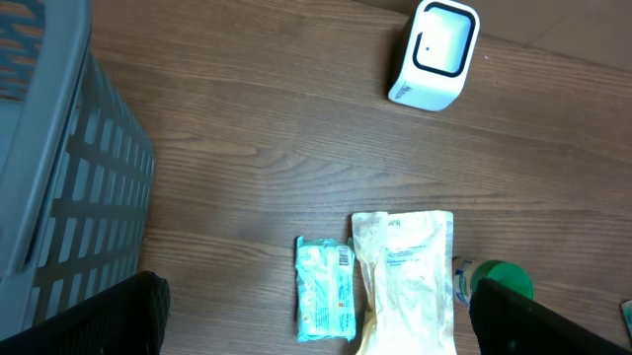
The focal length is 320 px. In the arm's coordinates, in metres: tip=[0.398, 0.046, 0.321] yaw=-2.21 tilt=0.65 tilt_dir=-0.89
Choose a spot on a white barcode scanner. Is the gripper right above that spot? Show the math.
White barcode scanner: at (439, 33)
Spot straight below the gripper: (268, 245)
Offset right in the image ≈ 0.206 m
Offset up in the image ≈ 0.274 m
Image right, in the arm's axes = (cos(yaw), sin(yaw)) = (cos(-2.21), sin(-2.21)) = (-0.597, -0.803)
Image up, in the arm's axes = (-sin(yaw), cos(yaw)) = (0.803, -0.597)
Move = offset right · image right + offset up · image up = 0.206 · (-0.597, -0.803) + 0.274 · (0.803, -0.597) = (0.097, -0.329) m
New position = tip + move = (0.398, 0.046) + (0.097, -0.329) = (0.495, -0.283) m
Length of the move = √(0.097² + (-0.329)²) = 0.343 m
Lined up (within 0.02 m)? 0.343 ≥ 0.02, so no
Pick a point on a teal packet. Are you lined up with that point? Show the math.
Teal packet: at (326, 256)
Spot straight below the gripper: (268, 245)
Offset right in the image ≈ 0.071 m
Offset up in the image ≈ -0.013 m
Image right, in the arm's axes = (cos(yaw), sin(yaw)) = (cos(-2.21), sin(-2.21)) = (-0.597, -0.803)
Image up, in the arm's axes = (-sin(yaw), cos(yaw)) = (0.803, -0.597)
Move = offset right · image right + offset up · image up = 0.071 · (-0.597, -0.803) + (-0.013) · (0.803, -0.597) = (-0.053, -0.049) m
New position = tip + move = (0.398, 0.046) + (-0.053, -0.049) = (0.345, -0.003) m
Length of the move = √((-0.053)² + (-0.049)²) = 0.072 m
Lined up (within 0.02 m)? 0.072 ≥ 0.02, so no
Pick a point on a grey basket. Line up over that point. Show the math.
Grey basket: at (77, 148)
Spot straight below the gripper: (268, 245)
Offset right in the image ≈ -0.121 m
Offset up in the image ≈ 0.064 m
Image right, in the arm's axes = (cos(yaw), sin(yaw)) = (cos(-2.21), sin(-2.21)) = (-0.597, -0.803)
Image up, in the arm's axes = (-sin(yaw), cos(yaw)) = (0.803, -0.597)
Move = offset right · image right + offset up · image up = -0.121 · (-0.597, -0.803) + 0.064 · (0.803, -0.597) = (0.124, 0.059) m
New position = tip + move = (0.398, 0.046) + (0.124, 0.059) = (0.522, 0.105) m
Length of the move = √(0.124² + 0.059²) = 0.137 m
Lined up before moving (within 0.02 m)? 0.137 ≥ 0.02, so no
